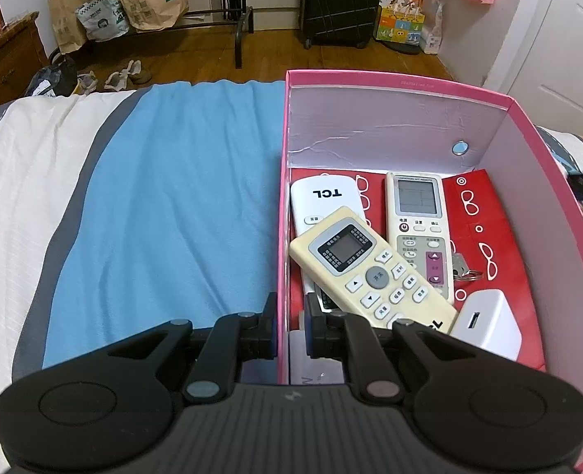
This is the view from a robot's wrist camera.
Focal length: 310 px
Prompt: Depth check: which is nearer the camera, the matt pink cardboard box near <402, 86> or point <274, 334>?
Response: Point <274, 334> is nearer the lens.

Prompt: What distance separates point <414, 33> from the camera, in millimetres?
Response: Depth: 1298 millimetres.

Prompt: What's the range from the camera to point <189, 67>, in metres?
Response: The camera is 1.132 metres from point <189, 67>.

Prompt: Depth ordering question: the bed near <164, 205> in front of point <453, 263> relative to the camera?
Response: nope

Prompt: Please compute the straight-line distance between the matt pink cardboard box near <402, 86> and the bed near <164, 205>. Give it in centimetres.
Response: Best guess: 23.8 centimetres.

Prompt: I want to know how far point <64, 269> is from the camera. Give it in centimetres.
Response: Its depth is about 23.3 centimetres.

